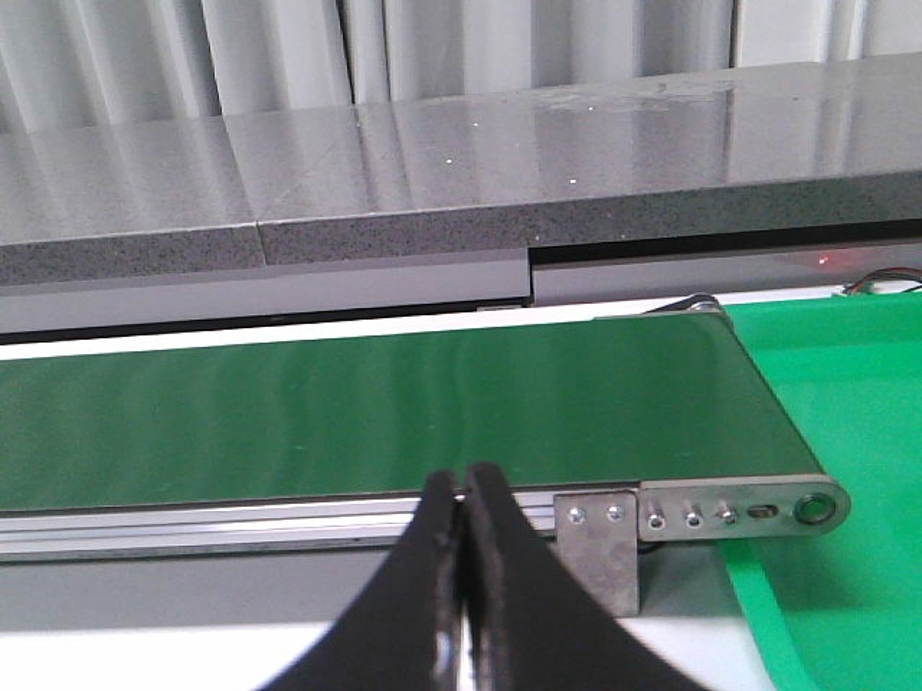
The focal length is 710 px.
How far apart are the jaw tips and the green tray near (830, 601)?
Answer:
0.268 m
